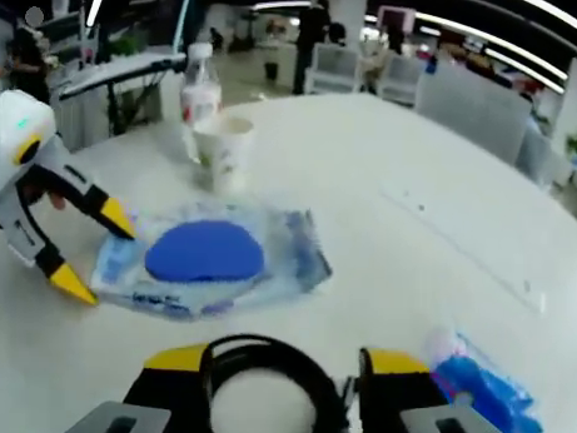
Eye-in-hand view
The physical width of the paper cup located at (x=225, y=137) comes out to 2.5 in.
